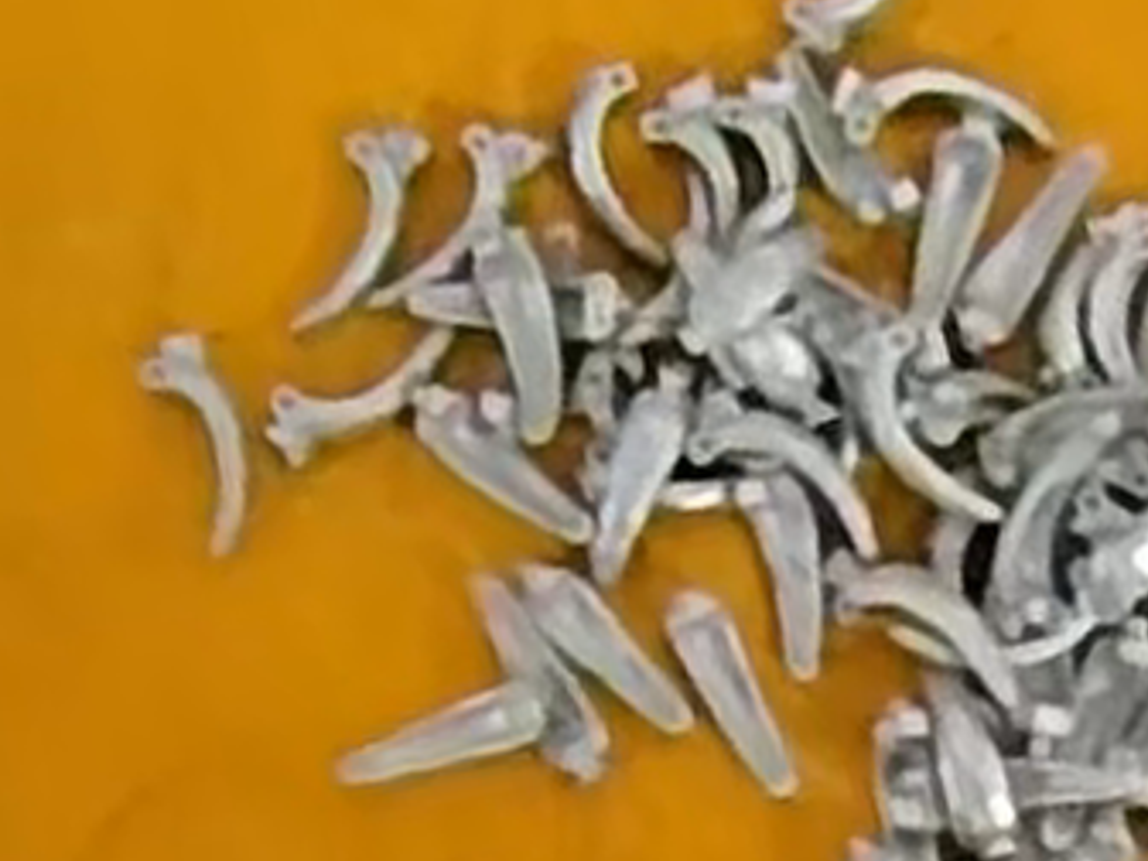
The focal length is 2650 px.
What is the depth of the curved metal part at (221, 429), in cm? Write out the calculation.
Endpoints: (161, 339), (241, 535)
Physical size ≈ 2.0 cm
Apparent size = √((241 - 161)² + (535 - 339)²) = 212 px
Distance = focal length · physical size / apparent size = 2650 · 2.0 / 212 = 25.0 cm
